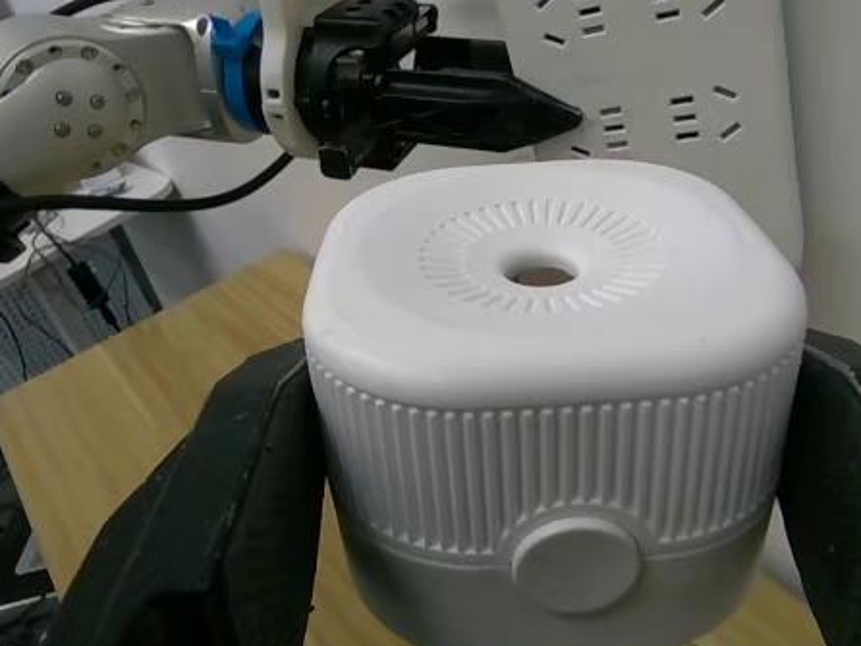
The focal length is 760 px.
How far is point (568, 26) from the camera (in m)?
0.249
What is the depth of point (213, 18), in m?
0.294
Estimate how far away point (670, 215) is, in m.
0.098
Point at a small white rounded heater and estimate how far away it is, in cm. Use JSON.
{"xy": [553, 349], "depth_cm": 6.9}
